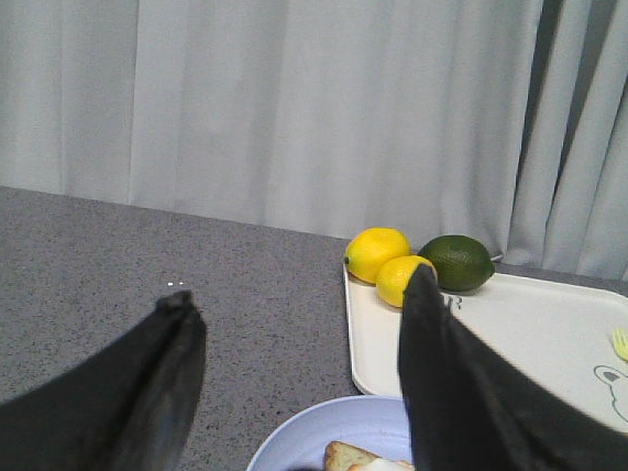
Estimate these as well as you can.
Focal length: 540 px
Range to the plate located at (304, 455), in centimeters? roughly 39.0 centimeters
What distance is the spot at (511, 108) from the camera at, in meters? roughly 0.663 meters
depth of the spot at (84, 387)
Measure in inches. roughly 3.0 inches
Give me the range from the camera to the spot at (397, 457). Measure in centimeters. roughly 41.5 centimeters
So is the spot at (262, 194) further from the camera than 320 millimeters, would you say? yes
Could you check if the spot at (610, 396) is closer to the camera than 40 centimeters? no
